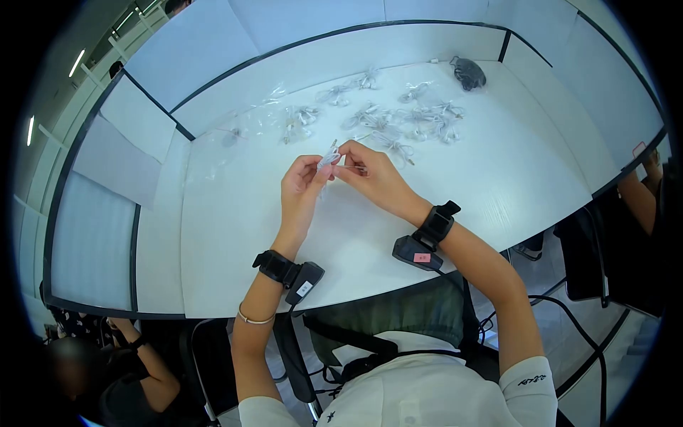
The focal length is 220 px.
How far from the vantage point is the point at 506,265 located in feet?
0.793

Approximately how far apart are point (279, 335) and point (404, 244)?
0.283 metres

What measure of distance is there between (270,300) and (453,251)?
0.264 metres

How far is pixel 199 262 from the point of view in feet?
1.270

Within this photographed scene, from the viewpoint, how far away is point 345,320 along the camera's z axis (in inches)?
16.47

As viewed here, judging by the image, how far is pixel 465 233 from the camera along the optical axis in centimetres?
25.9

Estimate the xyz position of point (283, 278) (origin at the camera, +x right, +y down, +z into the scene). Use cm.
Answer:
(-8.5, 9.1, 28.4)

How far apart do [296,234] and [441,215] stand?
7.44 inches

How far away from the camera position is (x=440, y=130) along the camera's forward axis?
14.43 inches

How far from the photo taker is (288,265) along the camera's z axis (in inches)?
11.31

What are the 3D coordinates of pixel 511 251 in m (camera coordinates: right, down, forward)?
(0.747, 0.176, 0.760)

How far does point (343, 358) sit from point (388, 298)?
0.511 ft

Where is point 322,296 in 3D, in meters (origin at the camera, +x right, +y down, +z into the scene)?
(-0.034, 0.131, 0.319)

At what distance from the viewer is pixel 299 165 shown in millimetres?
295

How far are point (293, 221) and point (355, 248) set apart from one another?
11.0 centimetres

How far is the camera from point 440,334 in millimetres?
348

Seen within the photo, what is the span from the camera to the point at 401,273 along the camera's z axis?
1.020 feet

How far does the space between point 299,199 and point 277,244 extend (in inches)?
2.71
